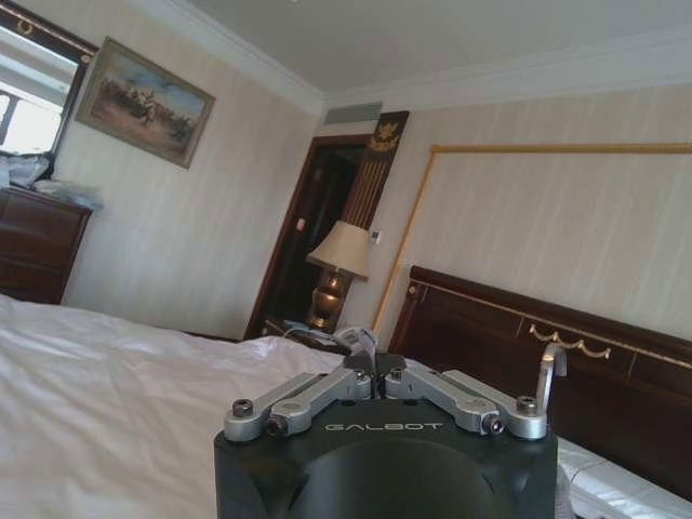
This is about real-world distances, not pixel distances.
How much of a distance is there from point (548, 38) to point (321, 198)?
2.299 metres

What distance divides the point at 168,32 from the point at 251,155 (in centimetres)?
108.3

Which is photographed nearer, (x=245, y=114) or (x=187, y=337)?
(x=187, y=337)

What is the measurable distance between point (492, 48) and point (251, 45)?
1.992 metres

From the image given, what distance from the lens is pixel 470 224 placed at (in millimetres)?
2482

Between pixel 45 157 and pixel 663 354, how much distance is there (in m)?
3.532

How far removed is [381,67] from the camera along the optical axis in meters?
3.162

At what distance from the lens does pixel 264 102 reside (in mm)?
3708

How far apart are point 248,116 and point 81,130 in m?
1.269

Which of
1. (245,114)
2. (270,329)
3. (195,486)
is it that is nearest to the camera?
(195,486)

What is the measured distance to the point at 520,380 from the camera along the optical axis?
1.997m

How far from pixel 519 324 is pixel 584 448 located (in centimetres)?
58.1

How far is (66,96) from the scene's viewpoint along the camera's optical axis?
2806mm

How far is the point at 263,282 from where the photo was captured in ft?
13.174

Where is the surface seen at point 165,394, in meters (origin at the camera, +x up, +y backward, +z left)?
(-0.317, -1.040, 0.448)

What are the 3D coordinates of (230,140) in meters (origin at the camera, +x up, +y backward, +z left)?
(1.060, -3.593, 0.993)

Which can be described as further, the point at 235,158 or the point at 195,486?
the point at 235,158

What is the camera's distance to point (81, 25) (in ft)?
9.249

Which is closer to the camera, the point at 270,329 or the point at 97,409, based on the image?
the point at 97,409

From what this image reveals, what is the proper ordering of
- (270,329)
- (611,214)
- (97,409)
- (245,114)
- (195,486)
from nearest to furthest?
(195,486) → (97,409) → (611,214) → (270,329) → (245,114)

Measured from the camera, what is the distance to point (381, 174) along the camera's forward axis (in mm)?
3148

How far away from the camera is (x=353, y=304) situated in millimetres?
3040

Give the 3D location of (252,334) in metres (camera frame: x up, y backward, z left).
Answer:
(-0.645, -3.954, 0.889)
